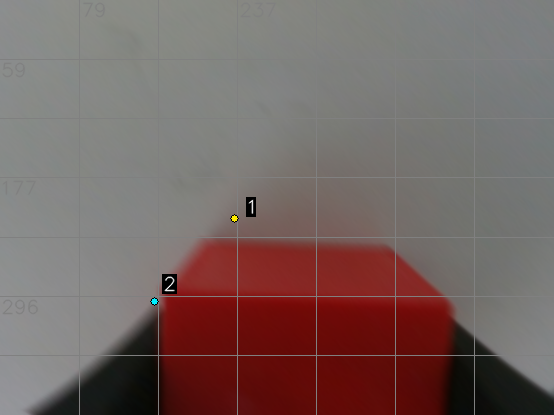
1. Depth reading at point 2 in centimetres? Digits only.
14.7
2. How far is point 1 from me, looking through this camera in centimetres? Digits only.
14.4
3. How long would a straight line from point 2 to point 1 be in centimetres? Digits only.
3.3
